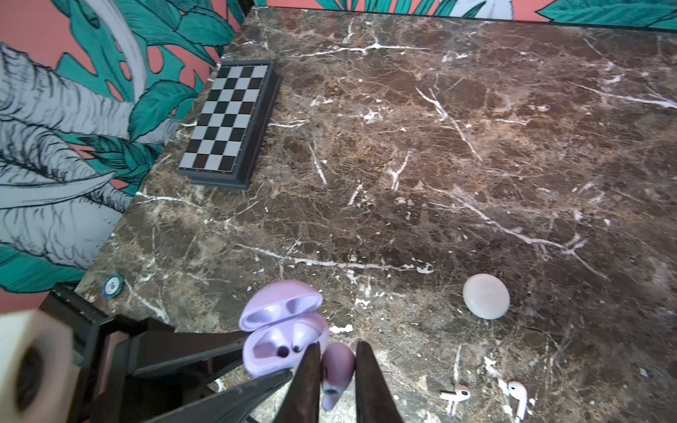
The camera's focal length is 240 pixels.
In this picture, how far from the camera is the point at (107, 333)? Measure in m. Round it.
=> 0.14
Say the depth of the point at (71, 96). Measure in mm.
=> 388
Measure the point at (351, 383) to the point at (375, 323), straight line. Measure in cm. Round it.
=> 7
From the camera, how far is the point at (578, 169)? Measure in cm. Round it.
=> 33
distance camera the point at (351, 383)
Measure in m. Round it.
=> 0.30
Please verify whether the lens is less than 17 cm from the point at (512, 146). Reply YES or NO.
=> NO
